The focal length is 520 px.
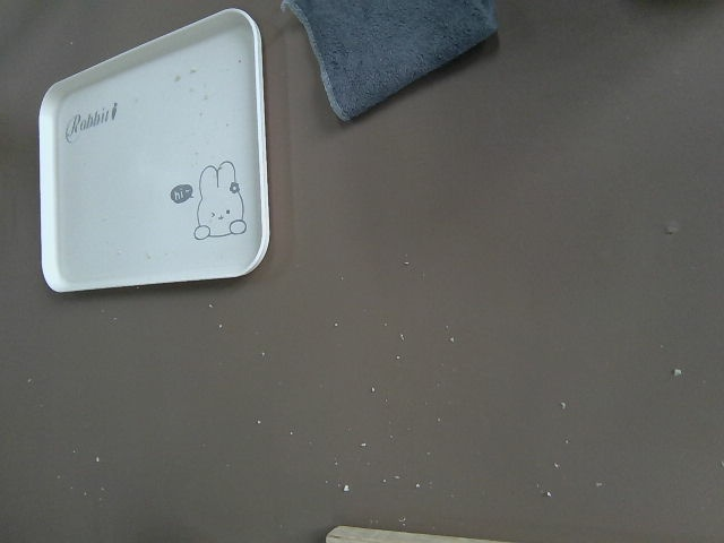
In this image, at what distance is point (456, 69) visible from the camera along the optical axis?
13.54 inches

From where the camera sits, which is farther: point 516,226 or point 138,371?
point 138,371

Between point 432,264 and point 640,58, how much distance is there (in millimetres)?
168

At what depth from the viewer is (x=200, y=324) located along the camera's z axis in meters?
0.456

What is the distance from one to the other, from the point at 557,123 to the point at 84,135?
471 millimetres

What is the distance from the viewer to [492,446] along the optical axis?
32.6 cm

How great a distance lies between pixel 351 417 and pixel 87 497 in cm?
33.6

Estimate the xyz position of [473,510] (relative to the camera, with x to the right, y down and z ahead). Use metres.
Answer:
(0.070, 0.153, 0.331)

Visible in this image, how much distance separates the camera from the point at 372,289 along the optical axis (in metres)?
0.371

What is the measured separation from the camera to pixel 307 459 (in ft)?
1.302

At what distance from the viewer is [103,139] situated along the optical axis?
0.529 m

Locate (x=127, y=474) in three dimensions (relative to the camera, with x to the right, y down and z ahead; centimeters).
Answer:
(-22.6, 19.6, 50.0)

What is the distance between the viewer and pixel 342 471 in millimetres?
381

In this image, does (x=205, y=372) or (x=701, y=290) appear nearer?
(x=701, y=290)

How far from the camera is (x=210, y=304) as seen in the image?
45.1cm

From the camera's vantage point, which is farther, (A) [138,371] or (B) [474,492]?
(A) [138,371]

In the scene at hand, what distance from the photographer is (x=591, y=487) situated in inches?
11.71

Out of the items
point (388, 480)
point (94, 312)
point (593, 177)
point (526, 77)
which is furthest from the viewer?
point (94, 312)

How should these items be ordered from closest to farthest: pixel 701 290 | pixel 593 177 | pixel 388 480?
pixel 701 290 → pixel 593 177 → pixel 388 480

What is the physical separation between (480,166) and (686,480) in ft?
0.688

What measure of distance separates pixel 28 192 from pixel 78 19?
0.656 ft

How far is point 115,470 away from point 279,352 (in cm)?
23.9

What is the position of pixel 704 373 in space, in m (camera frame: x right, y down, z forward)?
(0.178, 0.054, 0.272)
